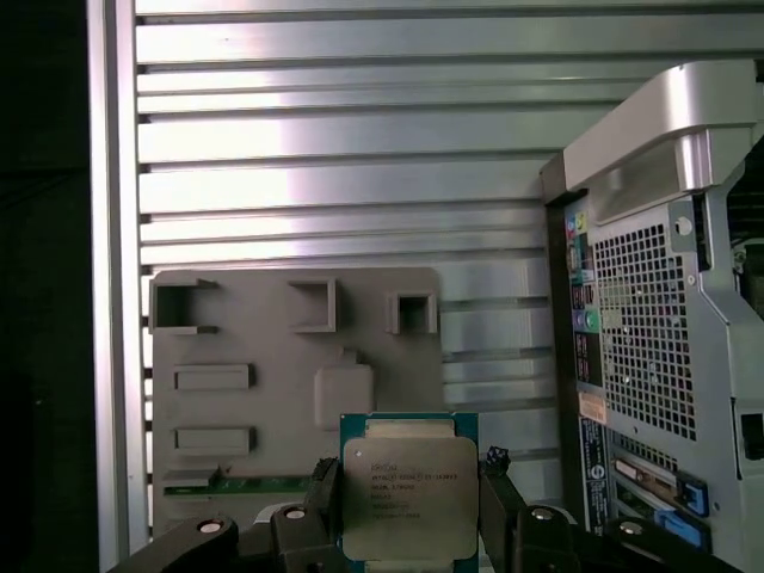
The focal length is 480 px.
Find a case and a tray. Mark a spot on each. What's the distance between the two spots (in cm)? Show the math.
Case: pixel (645, 310), depth ≈ 26.6 cm
Tray: pixel (273, 346), depth ≈ 35.9 cm
Gap in the image plane ≈ 23.3 cm
Depth gap = 35.9 - 26.6 = 9.3 cm
Distance = sqrt(gap in the image plane^2 + depth gap^2) = sqrt(23.3^2 + 9.3^2) = 25.1 cm
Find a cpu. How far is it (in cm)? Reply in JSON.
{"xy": [408, 490], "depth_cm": 14.7}
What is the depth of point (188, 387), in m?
0.344
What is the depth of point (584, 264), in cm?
33.4
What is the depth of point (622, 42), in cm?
38.3
